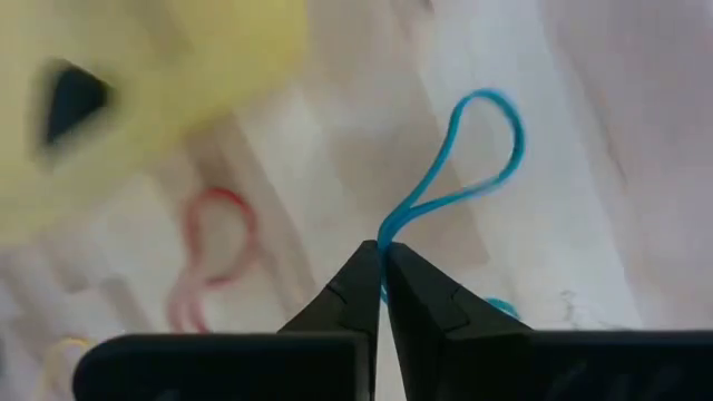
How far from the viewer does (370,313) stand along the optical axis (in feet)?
0.213

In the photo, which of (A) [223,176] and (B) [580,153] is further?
(A) [223,176]

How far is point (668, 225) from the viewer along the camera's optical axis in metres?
0.126

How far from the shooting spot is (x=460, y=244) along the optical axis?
0.474 ft

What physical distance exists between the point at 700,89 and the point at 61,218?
278mm

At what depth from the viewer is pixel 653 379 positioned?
37 mm

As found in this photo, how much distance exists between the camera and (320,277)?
6.40 inches

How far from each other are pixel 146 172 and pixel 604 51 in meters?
0.191

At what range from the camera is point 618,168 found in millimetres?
125

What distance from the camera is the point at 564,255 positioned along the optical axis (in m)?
0.136

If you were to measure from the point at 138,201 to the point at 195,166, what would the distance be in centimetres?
3.8

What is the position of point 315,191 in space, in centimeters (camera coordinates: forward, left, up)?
(15.3, 1.6, 0.4)

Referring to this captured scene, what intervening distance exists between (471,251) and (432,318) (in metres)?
0.087

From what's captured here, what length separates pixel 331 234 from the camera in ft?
0.513

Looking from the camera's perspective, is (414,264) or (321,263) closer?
(414,264)

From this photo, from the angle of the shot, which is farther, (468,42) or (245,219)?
(245,219)

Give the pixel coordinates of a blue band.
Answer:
(474, 156)

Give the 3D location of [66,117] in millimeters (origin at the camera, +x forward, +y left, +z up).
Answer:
(149, 120, 34)
